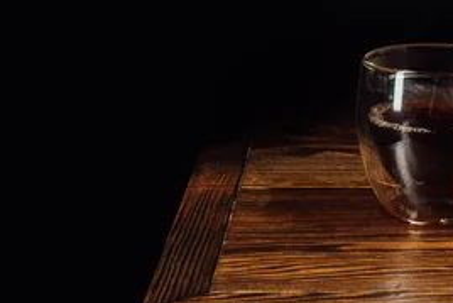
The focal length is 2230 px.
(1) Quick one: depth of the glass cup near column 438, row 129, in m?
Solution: 1.193 m.
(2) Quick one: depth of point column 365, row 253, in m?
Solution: 1.175 m.
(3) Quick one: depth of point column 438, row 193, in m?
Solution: 1.209 m.
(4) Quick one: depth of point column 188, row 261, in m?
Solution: 1.168 m.
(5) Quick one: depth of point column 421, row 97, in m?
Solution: 1.196 m.
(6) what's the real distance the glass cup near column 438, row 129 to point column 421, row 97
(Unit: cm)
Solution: 2.0 cm.
